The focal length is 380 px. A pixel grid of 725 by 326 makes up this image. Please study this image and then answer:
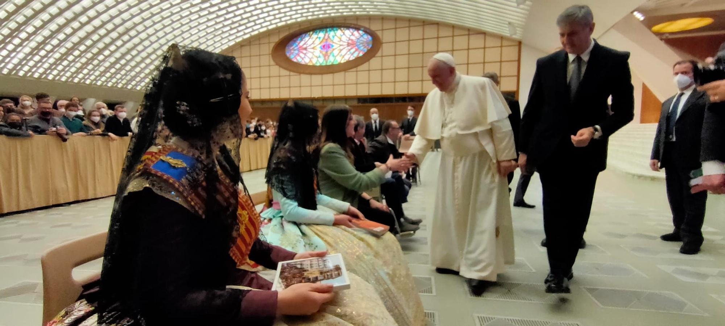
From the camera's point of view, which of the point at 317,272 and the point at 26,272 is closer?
the point at 317,272

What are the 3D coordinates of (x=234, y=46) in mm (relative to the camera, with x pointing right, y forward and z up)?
(-6727, 20188, 6106)

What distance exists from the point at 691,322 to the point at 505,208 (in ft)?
3.48

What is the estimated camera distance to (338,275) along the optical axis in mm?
1058

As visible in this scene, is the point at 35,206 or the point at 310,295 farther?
the point at 35,206

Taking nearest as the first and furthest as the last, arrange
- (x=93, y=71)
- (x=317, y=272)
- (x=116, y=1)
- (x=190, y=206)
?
(x=190, y=206)
(x=317, y=272)
(x=116, y=1)
(x=93, y=71)

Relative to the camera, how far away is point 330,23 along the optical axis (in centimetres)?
1833

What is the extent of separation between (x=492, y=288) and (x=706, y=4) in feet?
42.1

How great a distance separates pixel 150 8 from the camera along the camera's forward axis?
14.6 metres

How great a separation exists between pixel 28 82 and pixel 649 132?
21263 millimetres

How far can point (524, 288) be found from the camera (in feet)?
7.94

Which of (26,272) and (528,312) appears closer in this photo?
(528,312)

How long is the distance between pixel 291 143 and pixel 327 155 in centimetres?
41

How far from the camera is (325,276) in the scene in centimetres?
105

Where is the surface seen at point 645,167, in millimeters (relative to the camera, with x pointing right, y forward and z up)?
(5725, 7770, -95)

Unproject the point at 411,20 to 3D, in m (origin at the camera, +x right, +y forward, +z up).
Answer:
(2.16, 16.88, 6.28)

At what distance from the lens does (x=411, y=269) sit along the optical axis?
276 centimetres

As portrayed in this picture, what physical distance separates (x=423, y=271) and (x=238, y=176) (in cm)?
191

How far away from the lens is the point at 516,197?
16.2ft

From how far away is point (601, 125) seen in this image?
2.06 meters

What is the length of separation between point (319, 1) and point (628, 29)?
1097cm

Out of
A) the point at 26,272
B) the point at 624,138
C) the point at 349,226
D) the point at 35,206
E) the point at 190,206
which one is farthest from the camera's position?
the point at 624,138

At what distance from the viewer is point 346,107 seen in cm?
256
